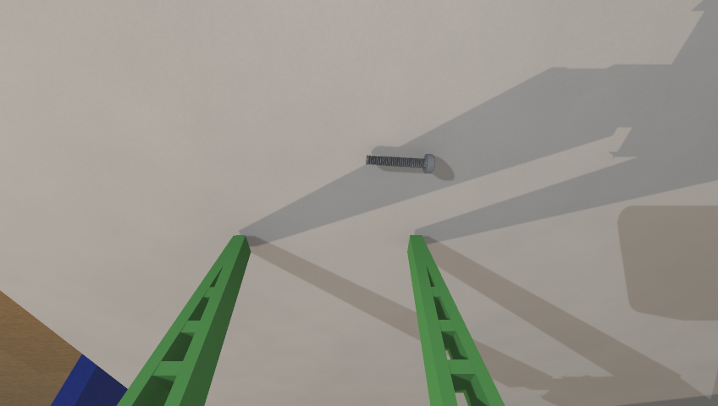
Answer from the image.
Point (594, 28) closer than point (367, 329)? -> yes
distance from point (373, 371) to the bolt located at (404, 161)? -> Close to 17.6 cm.
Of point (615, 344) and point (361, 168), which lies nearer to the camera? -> Point (361, 168), by the look of it.
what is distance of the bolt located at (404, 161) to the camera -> Somewhere near 9.2 cm.
